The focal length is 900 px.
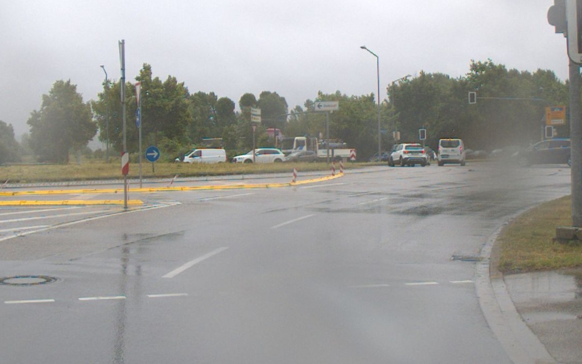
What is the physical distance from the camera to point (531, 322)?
7.91 meters

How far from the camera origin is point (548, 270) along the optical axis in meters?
10.9

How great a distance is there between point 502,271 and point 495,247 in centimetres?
148

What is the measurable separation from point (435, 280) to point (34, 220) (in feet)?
33.1

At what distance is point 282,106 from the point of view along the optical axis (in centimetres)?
4567

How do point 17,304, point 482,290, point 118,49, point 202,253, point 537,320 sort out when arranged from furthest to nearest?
point 118,49 > point 202,253 > point 482,290 > point 17,304 > point 537,320

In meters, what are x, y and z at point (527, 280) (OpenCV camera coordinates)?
(2.73, 1.07, 10.43)

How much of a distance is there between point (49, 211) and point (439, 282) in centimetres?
1207

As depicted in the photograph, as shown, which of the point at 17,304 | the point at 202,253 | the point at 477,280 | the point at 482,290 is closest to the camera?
the point at 17,304

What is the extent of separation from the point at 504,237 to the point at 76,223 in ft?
26.4

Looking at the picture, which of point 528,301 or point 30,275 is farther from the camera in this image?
point 30,275

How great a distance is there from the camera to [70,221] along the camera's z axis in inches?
688

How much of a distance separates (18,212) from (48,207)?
5.83 feet

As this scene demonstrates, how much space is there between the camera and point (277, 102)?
4562cm

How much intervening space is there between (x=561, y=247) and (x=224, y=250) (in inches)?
183

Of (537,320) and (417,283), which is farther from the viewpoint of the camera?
(417,283)

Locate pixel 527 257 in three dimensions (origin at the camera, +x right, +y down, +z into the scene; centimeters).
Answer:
(305, 92, 1165)

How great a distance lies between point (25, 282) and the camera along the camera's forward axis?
32.0 ft

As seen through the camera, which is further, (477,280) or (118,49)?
(118,49)

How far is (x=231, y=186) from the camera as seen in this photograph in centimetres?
2857

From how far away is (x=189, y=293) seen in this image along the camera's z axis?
914 centimetres

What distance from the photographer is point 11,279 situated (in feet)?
32.4

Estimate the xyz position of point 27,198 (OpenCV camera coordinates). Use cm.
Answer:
(-713, 42, 2424)
